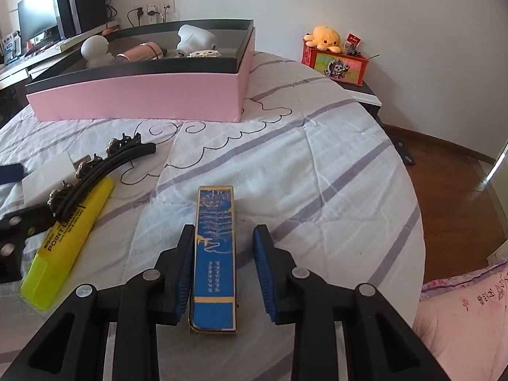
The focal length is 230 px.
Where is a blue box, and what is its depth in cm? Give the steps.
Location: (214, 251)
Endpoints: (194, 259), (235, 259)
Size in the image = 235 - 194 = 41 px
Actual size ~ 1.8 cm
Distance = focal length * actual size / size in the image = 230 * 1.8 / 41 = 10.1 cm
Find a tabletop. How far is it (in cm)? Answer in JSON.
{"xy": [320, 174], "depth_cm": 14.6}
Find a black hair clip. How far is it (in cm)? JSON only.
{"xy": [107, 163], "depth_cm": 14.1}
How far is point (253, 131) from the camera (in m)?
0.182
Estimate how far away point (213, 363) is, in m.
0.073
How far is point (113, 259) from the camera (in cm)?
11.0
